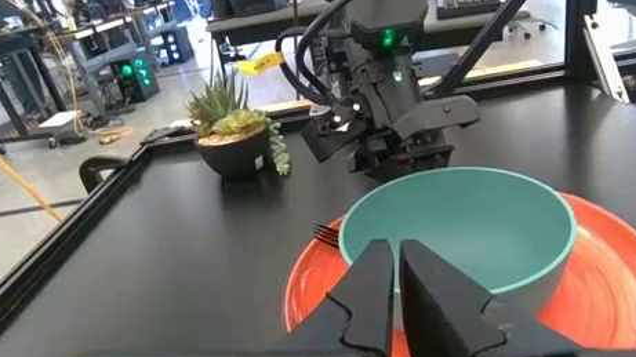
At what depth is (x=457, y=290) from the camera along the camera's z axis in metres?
0.075

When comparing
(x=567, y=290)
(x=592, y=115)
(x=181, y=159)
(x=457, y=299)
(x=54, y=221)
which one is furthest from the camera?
(x=54, y=221)

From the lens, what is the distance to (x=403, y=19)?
32.8 cm

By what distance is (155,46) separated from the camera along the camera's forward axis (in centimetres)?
503.1

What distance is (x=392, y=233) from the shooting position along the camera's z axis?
0.346 metres

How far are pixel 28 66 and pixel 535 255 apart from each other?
4654 millimetres

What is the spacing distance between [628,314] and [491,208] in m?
0.111

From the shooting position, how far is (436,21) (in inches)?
40.19

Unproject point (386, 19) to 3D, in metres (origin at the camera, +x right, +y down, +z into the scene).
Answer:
(0.052, -0.118, 0.330)

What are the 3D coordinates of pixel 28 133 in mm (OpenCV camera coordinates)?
(-2423, -380, 3951)

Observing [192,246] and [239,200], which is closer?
[192,246]

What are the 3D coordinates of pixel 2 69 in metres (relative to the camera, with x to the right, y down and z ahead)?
(-2.613, -0.903, 3.929)

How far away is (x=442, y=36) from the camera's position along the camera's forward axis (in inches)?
39.30

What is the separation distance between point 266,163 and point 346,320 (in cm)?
57.2

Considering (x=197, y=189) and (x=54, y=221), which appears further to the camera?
(x=54, y=221)

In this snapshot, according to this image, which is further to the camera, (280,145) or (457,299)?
(280,145)

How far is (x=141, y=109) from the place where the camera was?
4520 millimetres

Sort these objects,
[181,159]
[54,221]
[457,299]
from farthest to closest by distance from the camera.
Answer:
1. [54,221]
2. [181,159]
3. [457,299]

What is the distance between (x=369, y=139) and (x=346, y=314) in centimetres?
34.3

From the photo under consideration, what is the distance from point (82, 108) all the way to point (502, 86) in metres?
4.306

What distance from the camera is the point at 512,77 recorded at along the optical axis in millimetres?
725

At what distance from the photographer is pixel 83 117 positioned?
4.164 meters

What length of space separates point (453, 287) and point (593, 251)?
303mm
